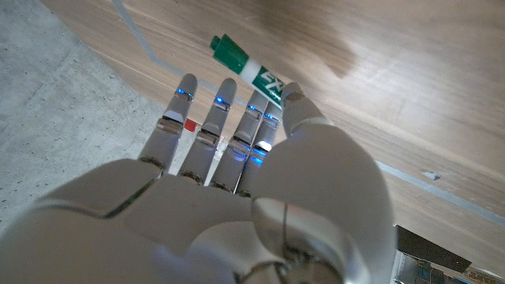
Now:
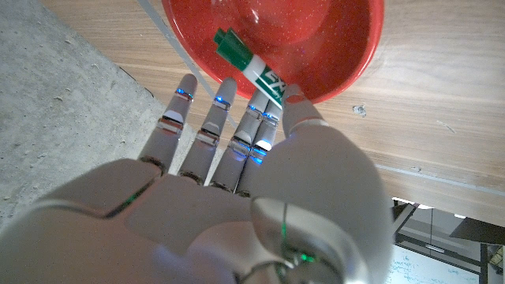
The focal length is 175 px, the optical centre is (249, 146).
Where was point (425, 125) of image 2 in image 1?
out of view
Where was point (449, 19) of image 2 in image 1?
out of view
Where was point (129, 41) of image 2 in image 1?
out of view
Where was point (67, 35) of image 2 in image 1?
out of view
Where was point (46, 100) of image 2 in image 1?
out of view
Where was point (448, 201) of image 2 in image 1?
[420, 221]
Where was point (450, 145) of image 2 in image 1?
out of view
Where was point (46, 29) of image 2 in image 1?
out of view
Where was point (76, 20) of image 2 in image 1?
out of view
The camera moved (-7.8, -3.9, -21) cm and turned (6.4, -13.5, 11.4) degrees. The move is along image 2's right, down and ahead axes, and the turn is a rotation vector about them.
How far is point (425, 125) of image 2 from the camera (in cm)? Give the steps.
Match in image 1: out of view, so can't triangulate
Depth ≈ 23.7 cm
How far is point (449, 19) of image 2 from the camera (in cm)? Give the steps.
Match in image 1: out of view, so can't triangulate
Depth ≈ 13.0 cm
